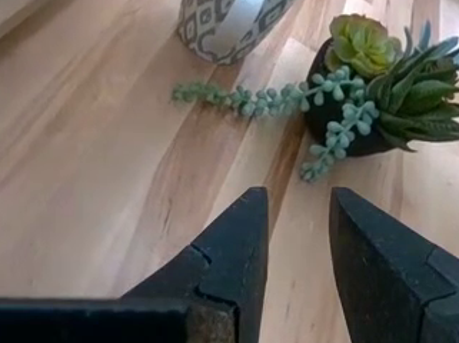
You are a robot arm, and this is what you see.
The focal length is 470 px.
Is the plant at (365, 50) narrow enough for fingers limited to a 0.026 m opening? (Y/N) -> N
To land on the plant, should the dark pot at (368, 145) move up or down on screen? -> Up
In the image, should the dark pot at (368, 145) move up or down to reach the small potted succulent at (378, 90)? -> Up
